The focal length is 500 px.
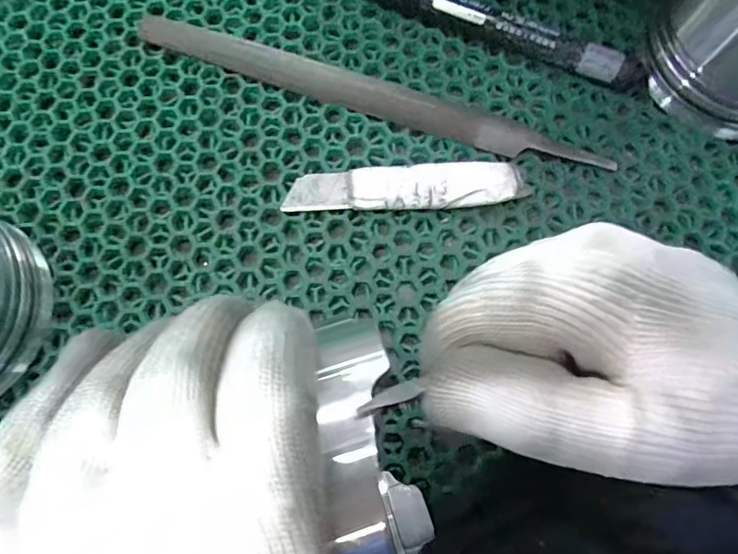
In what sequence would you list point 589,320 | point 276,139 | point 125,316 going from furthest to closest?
point 276,139 → point 125,316 → point 589,320

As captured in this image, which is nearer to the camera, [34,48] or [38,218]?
[38,218]

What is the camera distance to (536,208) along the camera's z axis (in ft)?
0.774

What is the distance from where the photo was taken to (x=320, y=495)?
10.5 centimetres

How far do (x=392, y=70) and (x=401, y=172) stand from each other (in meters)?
0.061

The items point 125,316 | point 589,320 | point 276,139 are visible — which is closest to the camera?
point 589,320

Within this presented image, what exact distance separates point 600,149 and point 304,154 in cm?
14.5

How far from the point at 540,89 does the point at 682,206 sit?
3.49 inches

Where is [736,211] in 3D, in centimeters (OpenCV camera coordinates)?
(17.4, -3.1, 23.2)

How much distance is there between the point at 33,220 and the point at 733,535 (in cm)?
35.8

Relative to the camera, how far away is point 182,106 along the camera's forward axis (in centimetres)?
24.8

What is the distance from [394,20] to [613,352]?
0.210 meters

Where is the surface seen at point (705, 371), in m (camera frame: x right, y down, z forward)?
(0.079, 0.022, 0.115)

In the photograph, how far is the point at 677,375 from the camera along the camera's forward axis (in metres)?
0.116

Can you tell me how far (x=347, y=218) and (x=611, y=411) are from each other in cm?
14.8

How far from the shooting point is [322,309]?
225 millimetres

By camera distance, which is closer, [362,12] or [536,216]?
[536,216]

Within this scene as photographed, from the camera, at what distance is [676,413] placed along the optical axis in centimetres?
11.3

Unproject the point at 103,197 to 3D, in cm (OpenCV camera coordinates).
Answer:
(-12.5, -3.7, 23.6)

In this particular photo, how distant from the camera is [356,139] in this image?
0.797 ft

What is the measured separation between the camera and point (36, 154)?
0.242 m

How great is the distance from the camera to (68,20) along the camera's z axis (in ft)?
0.854

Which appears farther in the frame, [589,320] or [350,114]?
[350,114]
